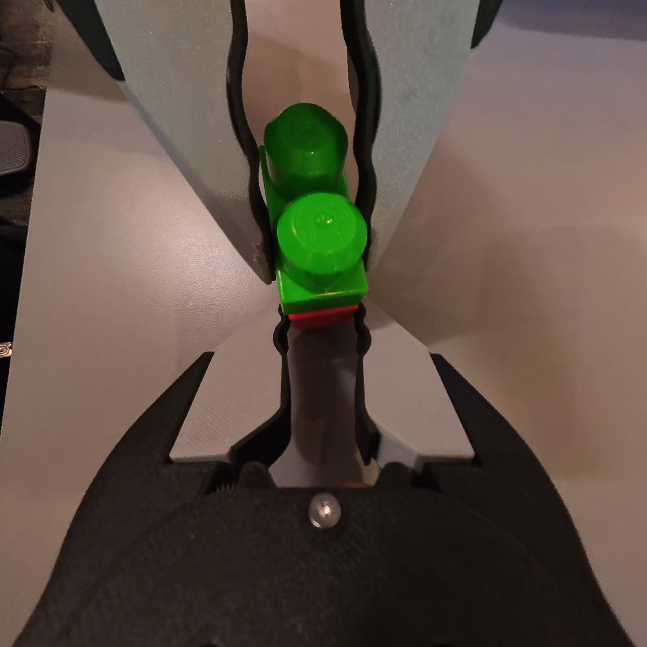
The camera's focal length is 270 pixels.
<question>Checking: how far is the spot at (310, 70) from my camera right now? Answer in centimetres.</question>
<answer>18.0 centimetres</answer>
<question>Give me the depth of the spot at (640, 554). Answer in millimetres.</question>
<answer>136 millimetres</answer>
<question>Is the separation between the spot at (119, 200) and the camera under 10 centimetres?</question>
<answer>nope</answer>
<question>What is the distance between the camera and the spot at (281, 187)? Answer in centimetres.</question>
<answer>9.4 centimetres</answer>
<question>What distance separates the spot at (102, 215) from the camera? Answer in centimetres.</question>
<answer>17.0 centimetres</answer>
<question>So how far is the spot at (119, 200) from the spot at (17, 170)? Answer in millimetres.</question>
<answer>286 millimetres</answer>
